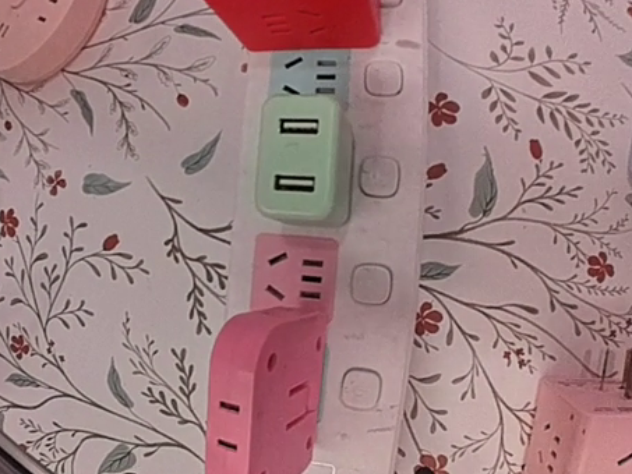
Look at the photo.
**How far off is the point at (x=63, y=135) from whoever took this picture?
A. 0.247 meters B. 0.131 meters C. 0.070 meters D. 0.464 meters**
A

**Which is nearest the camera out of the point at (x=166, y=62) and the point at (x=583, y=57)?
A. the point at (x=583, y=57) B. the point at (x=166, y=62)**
A

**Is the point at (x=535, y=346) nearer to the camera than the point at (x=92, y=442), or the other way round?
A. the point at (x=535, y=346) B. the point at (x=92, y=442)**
A

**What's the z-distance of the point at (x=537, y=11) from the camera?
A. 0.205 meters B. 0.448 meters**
A

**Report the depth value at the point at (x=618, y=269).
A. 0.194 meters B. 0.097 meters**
A

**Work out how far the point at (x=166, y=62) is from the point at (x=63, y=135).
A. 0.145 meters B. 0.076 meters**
B

